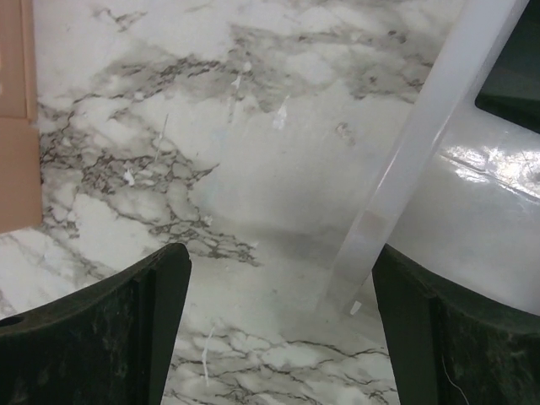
Could you work out the distance between pixel x=40, y=19 and pixel x=46, y=147? [centimeters]
About 7.5 cm

Pixel x=336, y=337 to pixel x=228, y=164, how far? [centimeters]
About 10.8 cm

How far does the camera sit from pixel x=336, y=337? [centimeters]
About 19.1 cm

